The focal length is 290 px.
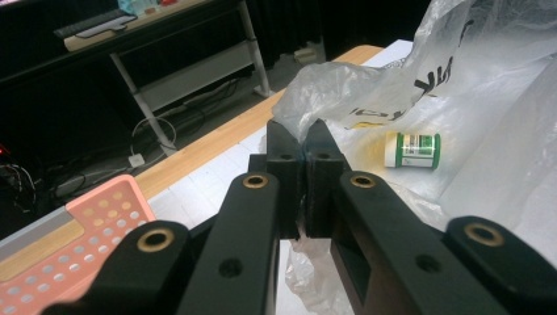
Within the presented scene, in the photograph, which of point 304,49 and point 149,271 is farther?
point 304,49

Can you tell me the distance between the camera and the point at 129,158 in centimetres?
163.0

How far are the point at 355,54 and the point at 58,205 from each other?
5.583 ft

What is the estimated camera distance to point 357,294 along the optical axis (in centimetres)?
6.9

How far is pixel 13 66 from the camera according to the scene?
4.176 feet

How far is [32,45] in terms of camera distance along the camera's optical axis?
49.18 inches

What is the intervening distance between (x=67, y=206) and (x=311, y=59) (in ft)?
6.885

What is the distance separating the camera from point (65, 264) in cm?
28.6

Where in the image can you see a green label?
(413, 151)

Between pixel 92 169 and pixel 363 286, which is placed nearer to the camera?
pixel 363 286

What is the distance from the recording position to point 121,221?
303 millimetres

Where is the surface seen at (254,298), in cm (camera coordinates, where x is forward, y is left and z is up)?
(4.7, 0.4, -2.3)

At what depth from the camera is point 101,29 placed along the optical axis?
1.023 meters

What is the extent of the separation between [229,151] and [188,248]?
0.369m

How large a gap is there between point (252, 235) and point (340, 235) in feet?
0.105

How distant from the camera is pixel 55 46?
1.279 m

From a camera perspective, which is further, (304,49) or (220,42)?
(304,49)

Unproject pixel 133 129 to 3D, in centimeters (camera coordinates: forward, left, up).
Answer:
(161.0, 82.5, 16.3)
